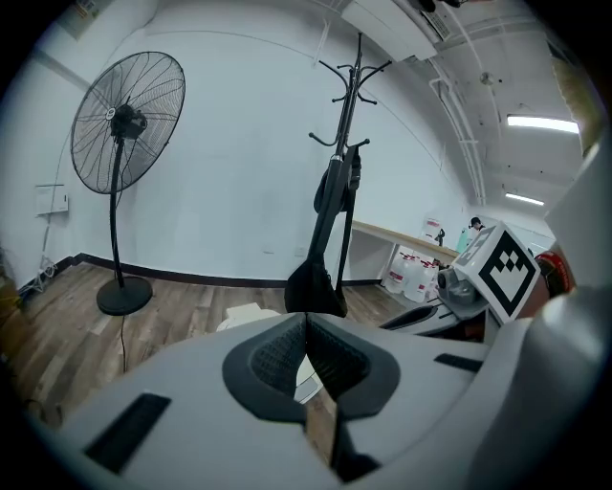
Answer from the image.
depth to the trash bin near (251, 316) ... 40 centimetres.
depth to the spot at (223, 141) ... 80 centimetres.
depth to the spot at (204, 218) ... 91 centimetres.
